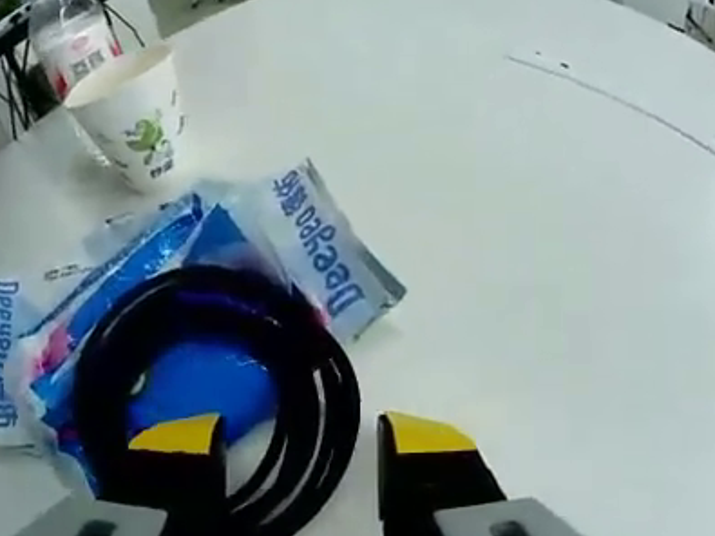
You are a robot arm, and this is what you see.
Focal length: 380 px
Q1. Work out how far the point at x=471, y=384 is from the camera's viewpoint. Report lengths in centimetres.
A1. 14.2

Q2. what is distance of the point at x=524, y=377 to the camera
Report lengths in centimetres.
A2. 14.2

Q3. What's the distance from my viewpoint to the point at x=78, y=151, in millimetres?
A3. 264

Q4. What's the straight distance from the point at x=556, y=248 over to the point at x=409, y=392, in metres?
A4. 0.107

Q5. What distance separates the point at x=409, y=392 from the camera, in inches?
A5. 5.6

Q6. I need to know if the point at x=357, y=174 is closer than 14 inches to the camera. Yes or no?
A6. Yes.

